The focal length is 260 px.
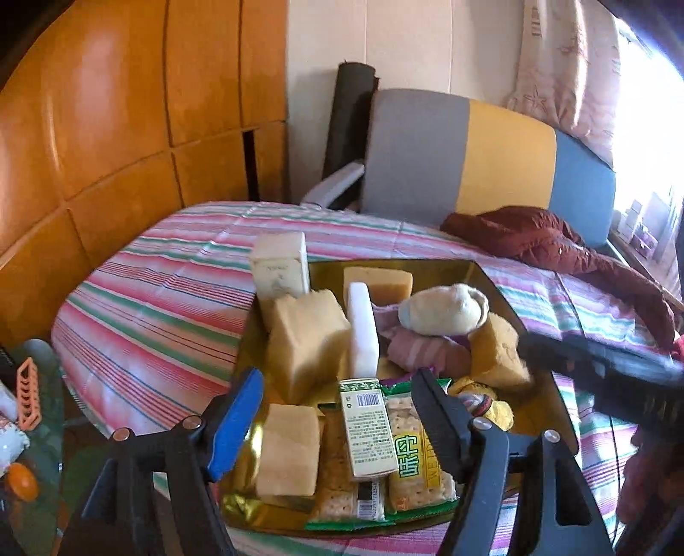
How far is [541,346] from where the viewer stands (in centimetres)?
10.6

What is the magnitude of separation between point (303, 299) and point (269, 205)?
0.448 meters

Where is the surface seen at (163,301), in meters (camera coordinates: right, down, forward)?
(-0.253, 0.004, 0.325)

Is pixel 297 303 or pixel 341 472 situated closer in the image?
pixel 341 472

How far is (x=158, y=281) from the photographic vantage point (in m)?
0.360

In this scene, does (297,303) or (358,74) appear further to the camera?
(358,74)

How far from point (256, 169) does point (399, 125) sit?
63.5 centimetres

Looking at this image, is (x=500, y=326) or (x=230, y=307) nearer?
(x=500, y=326)

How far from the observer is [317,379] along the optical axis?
0.217 m

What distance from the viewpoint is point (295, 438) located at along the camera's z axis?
5.73 inches

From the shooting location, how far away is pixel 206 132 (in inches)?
27.80

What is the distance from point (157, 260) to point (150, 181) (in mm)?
383

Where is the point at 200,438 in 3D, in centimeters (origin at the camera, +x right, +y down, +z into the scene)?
(-4.1, 4.2, 6.4)

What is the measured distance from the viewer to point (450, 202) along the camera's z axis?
874 millimetres

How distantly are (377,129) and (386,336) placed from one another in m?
0.914

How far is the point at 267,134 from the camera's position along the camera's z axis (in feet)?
3.406

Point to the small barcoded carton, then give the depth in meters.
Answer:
(370, 428), 0.156 meters

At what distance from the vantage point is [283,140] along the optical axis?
3.835 feet

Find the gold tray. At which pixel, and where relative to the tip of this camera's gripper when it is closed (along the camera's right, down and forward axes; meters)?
(445,269), offset (0.143, -0.073, 0.191)
